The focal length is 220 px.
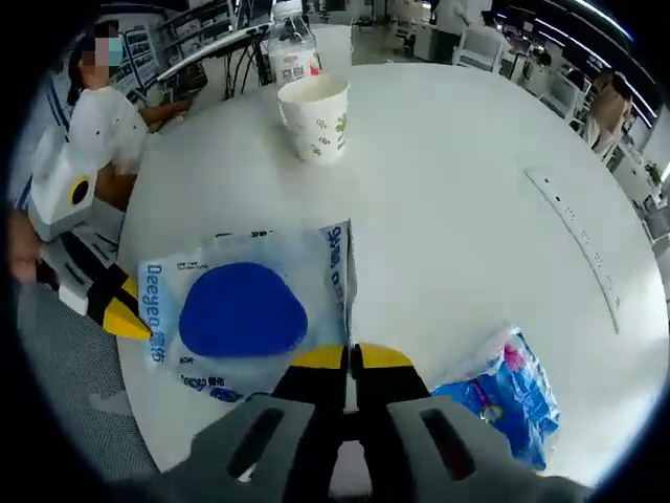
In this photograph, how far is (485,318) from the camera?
14.1cm

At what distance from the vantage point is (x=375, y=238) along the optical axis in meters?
0.179

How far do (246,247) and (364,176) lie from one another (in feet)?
0.428

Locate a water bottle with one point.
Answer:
[291,46]

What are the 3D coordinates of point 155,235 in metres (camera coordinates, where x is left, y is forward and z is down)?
(0.229, 0.194, -0.011)

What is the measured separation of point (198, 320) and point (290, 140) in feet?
0.741

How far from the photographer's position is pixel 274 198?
0.671 ft

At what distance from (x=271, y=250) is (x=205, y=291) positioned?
0.066 metres

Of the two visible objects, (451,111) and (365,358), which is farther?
(451,111)

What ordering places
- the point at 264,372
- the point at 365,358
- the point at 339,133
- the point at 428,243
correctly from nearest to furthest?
the point at 365,358 → the point at 264,372 → the point at 428,243 → the point at 339,133

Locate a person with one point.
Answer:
[99,126]

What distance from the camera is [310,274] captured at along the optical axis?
0.522 ft

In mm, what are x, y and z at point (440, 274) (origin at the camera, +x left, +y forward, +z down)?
(-74, 161, 23)

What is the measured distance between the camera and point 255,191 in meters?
0.211

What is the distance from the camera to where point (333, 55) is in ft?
4.362

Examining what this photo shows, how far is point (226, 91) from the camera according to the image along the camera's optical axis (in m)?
1.207

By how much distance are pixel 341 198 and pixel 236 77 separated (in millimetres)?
1695

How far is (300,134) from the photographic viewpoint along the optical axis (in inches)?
7.33

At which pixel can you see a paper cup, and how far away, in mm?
[315, 115], 164 mm

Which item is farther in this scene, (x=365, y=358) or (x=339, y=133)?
(x=339, y=133)
